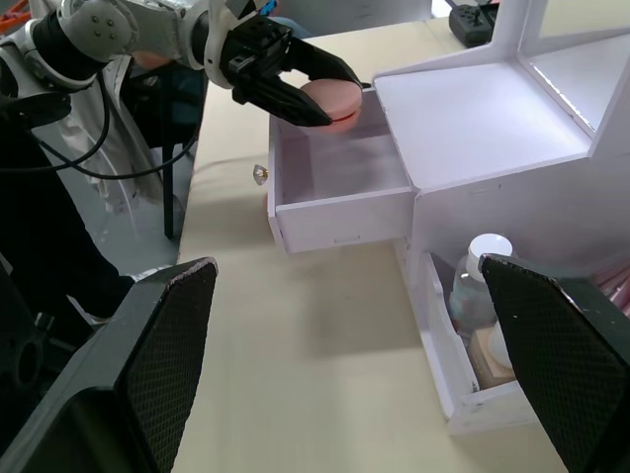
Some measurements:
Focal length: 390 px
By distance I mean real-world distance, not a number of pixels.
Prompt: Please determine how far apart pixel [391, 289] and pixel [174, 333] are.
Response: about 28.7 cm

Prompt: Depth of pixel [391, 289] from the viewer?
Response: about 34.4 cm

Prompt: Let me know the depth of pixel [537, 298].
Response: about 7.8 cm

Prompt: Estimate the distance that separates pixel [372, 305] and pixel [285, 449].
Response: about 13.1 cm

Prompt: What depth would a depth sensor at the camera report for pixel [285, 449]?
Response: about 27.2 cm

